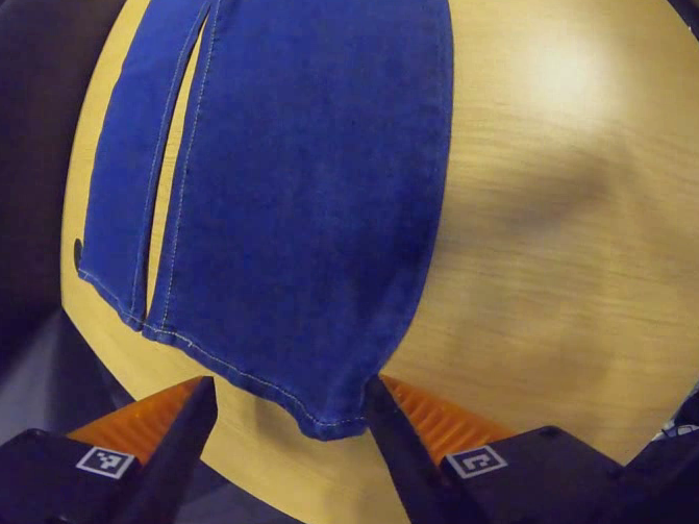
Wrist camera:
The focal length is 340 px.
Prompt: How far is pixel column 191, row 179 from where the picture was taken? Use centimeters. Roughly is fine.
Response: roughly 20 cm

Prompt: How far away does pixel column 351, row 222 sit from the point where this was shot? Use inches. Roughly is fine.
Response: roughly 6 in

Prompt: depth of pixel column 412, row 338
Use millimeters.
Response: roughly 136 mm

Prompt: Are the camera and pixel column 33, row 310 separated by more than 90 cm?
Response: no

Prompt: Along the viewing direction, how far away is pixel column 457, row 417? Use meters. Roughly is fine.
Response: roughly 0.10 m

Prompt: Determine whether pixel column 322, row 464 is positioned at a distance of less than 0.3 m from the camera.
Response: yes

